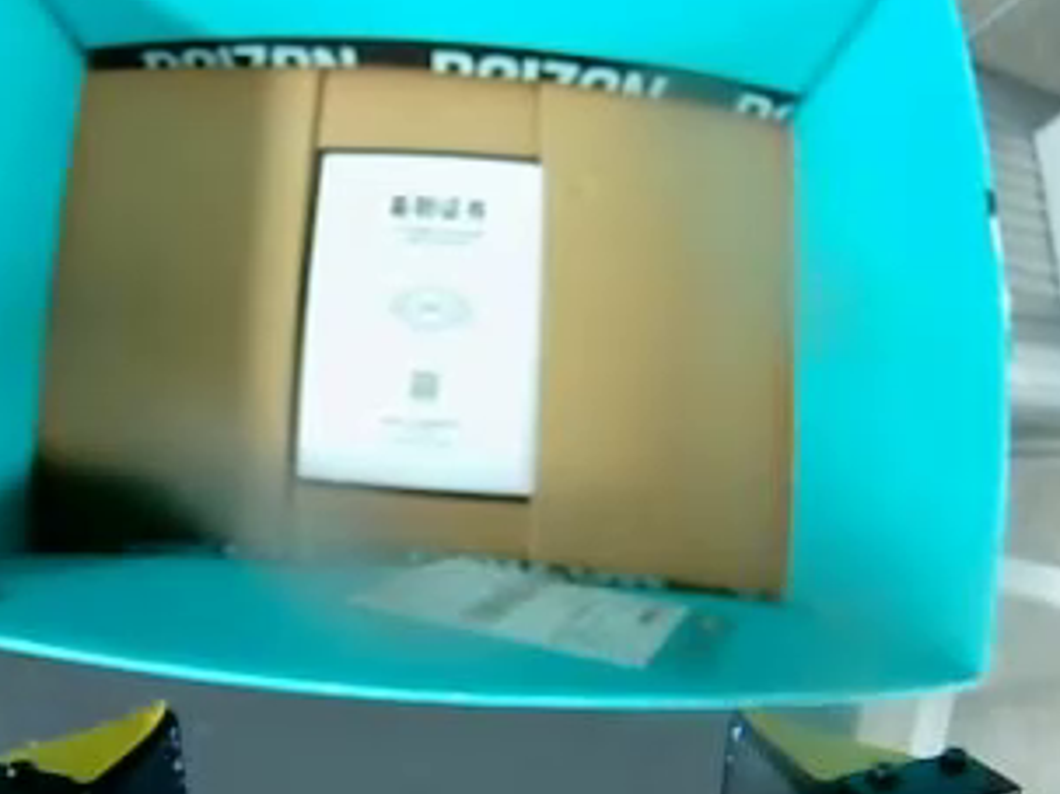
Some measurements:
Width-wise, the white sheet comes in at 0.111 m.
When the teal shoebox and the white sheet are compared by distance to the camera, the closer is the teal shoebox.
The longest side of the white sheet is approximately 0.166 m.
